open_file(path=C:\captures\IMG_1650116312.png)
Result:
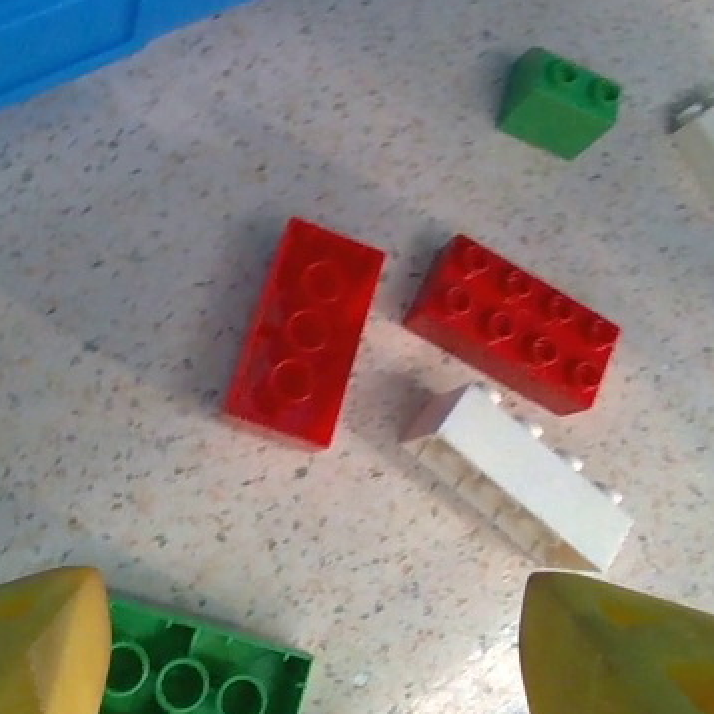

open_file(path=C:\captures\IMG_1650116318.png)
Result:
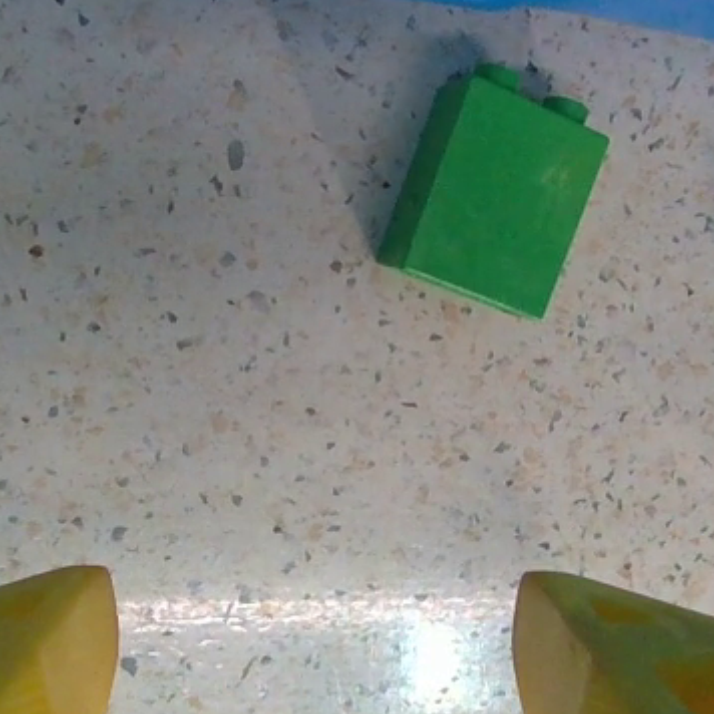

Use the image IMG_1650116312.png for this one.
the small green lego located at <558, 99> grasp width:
0.042 metres
